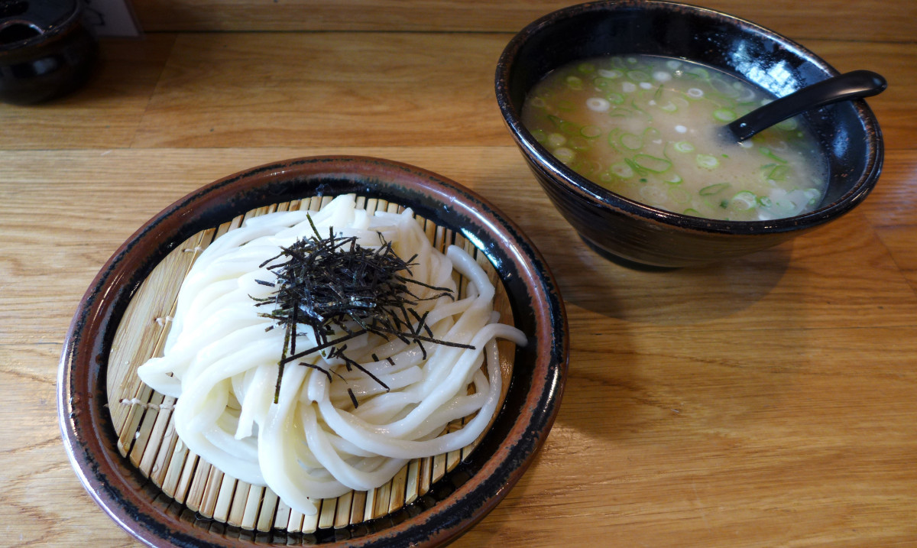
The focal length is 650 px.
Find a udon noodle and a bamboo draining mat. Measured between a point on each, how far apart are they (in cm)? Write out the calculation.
Udon noodle: at (316, 399), depth: about 26.9 cm
Bamboo draining mat: at (209, 480), depth: about 26.3 cm
Difference in the image plane: about 5.3 cm
Depth difference = 26.9 - 26.3 = 0.6 cm
Distance = sqrt(difference in the image plane^2 + depth difference^2) = sqrt(5.3^2 + 0.6^2) = 5.3 cm
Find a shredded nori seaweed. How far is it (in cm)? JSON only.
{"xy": [345, 299], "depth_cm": 27.7}
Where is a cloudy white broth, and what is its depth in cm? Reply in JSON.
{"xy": [673, 137], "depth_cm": 36.0}
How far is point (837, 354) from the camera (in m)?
0.35
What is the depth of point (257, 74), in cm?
48.7
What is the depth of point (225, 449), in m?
0.27
